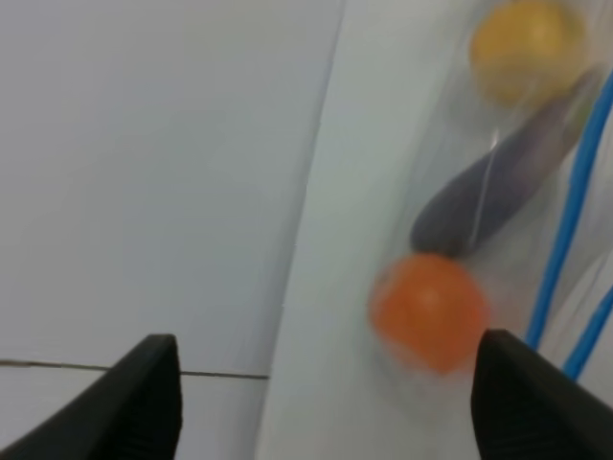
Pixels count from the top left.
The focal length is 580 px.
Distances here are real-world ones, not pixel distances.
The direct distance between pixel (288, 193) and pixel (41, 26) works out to two hundred fifty-one millimetres.
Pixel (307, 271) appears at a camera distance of five hundred seventy-eight millimetres.
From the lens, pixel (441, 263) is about four hundred forty-two millimetres away.
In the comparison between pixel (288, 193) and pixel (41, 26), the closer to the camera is pixel (41, 26).
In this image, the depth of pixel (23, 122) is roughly four hundred eighty-two millimetres.
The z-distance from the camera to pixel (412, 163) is four hundred ninety-seven millimetres.
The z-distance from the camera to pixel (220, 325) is five hundred sixty-six millimetres.
